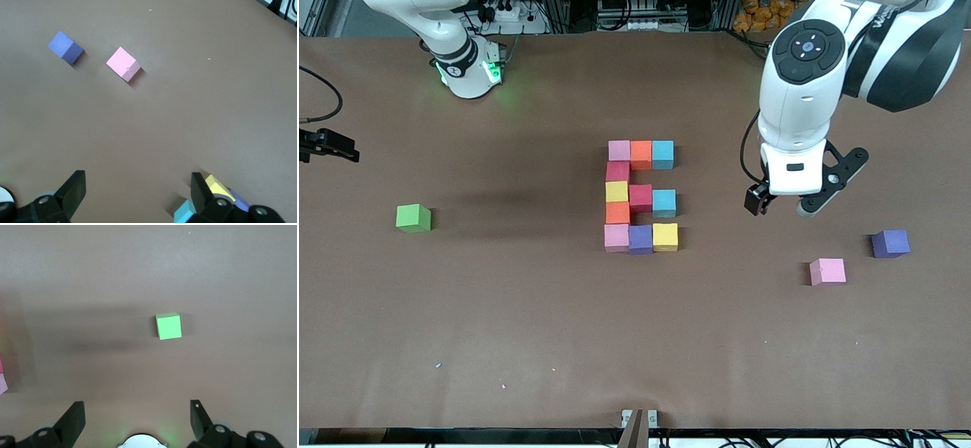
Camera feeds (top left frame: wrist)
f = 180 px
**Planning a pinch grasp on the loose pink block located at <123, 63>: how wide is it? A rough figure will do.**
About 8 centimeters, judging by the image.

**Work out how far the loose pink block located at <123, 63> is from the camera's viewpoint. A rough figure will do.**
It's about 48 centimeters away.

